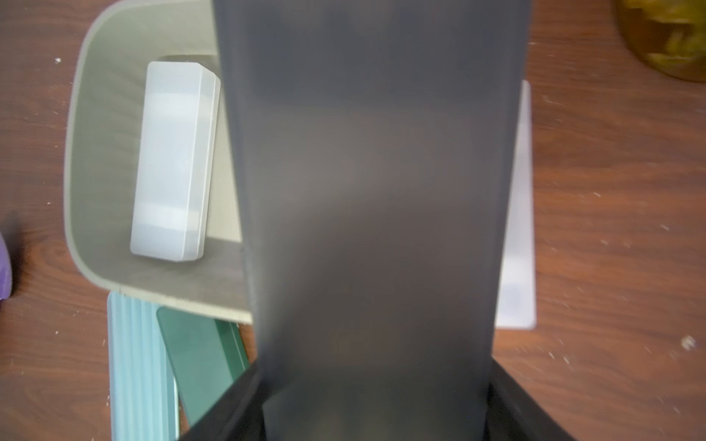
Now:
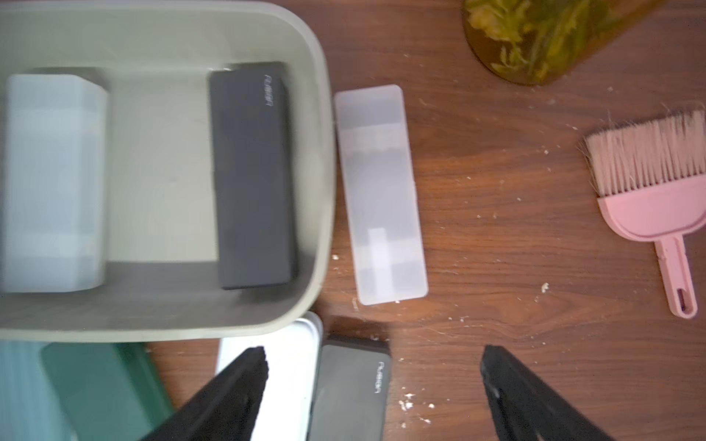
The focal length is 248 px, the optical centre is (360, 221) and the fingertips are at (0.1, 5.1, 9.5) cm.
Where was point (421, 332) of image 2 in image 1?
[514, 363]
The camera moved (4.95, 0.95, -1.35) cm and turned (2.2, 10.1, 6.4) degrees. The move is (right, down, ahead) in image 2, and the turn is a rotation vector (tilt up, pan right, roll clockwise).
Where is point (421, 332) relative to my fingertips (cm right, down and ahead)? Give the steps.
Same point in image 1: (514, 363)
Lens distortion: small
Without the rotation = (514, 363) rotated by (-2.2, -10.1, -6.4) degrees = (475, 348)
Disparity in x = 475 - 421 = 54 px
Pixels from centre = 475 - 360 = 115 px
Depth = (focal length * move right - pixels from centre * move ahead) / disparity = (248 * 4.95 - 115 * (-1.35)) / 54 = (1227.6 - (-155.25)) / 54 = 1382.85 / 54 = 25.6 cm
Right of the camera ~ 6.3 cm
Down from the camera ~ 10.7 cm
From the fingertips = (right, down, depth) - fingertips = (6.3, 10.7, 25.6) - (0.1, 5.1, 9.5) = (6.2, 5.6, 16.1) cm
Between the fingers? no
